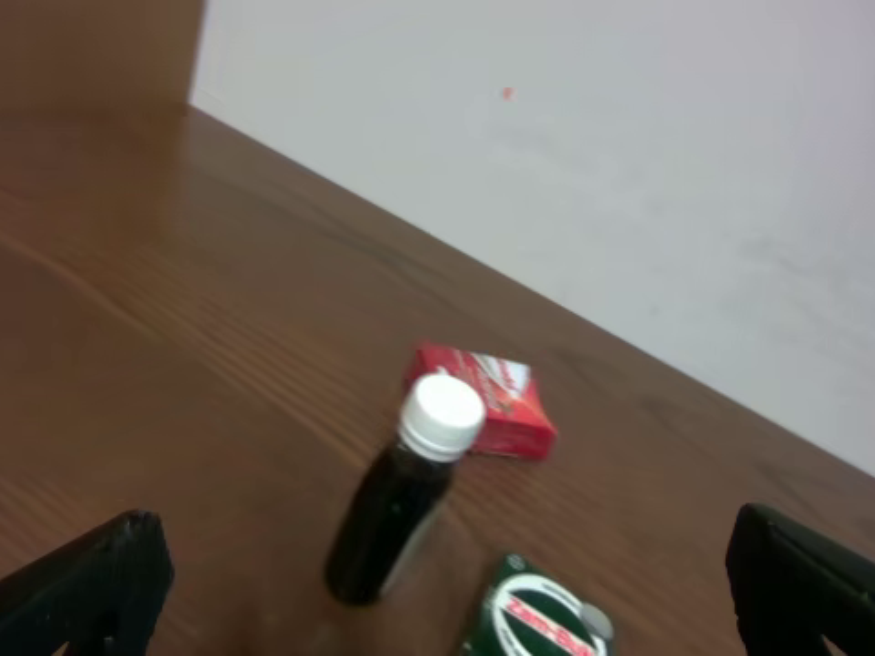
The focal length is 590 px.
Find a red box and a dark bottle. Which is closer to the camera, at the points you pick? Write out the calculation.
Red box: at (516, 434), depth ≈ 37.6 cm
Dark bottle: at (443, 412), depth ≈ 22.0 cm
Depths: 22.0 < 37.6
Closer: dark bottle
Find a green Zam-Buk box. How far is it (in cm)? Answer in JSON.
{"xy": [536, 622], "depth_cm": 26.2}
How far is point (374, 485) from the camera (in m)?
0.235
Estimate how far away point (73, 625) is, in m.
0.073
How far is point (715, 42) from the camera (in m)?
0.500
